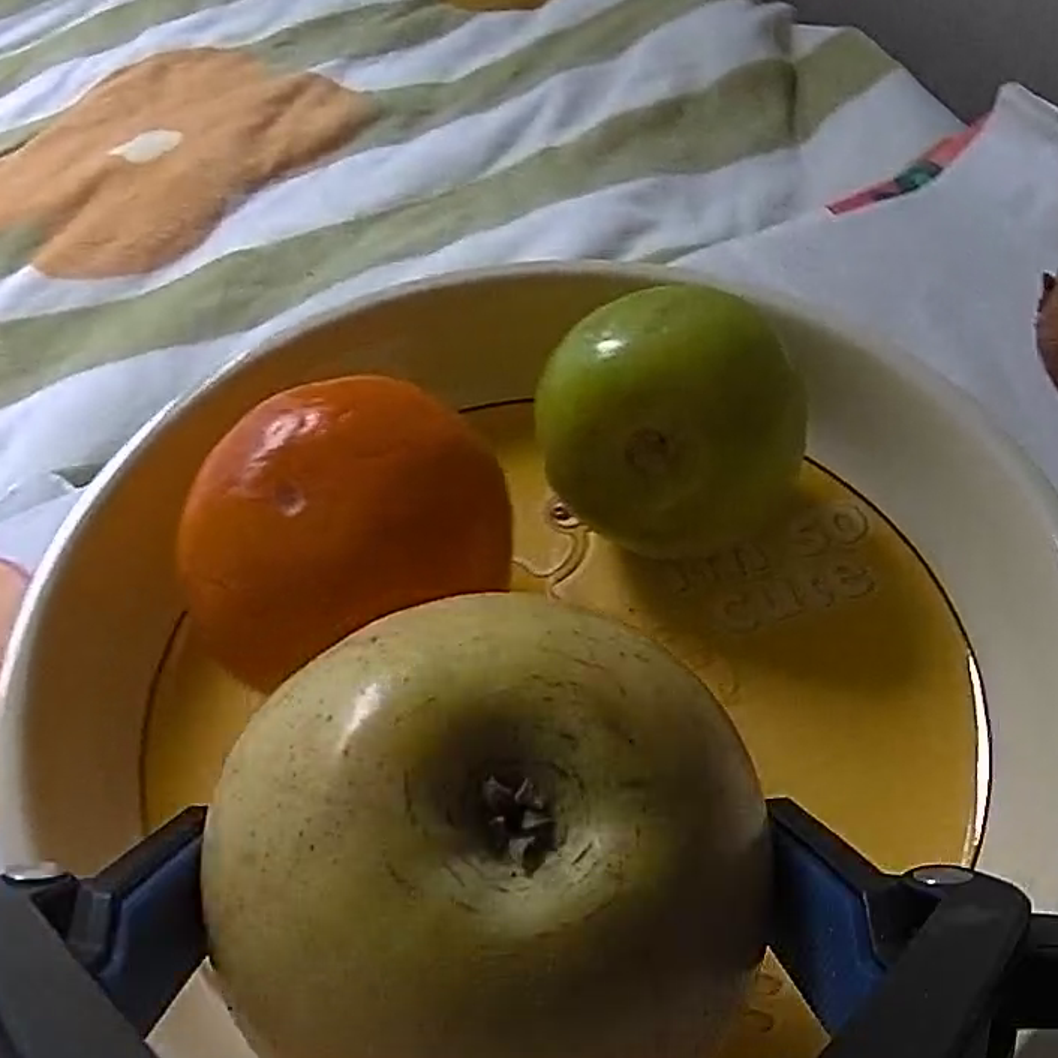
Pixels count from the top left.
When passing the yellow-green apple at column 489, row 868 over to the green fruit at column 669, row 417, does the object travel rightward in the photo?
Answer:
yes
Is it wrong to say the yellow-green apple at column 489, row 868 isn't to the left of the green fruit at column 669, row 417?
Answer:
yes
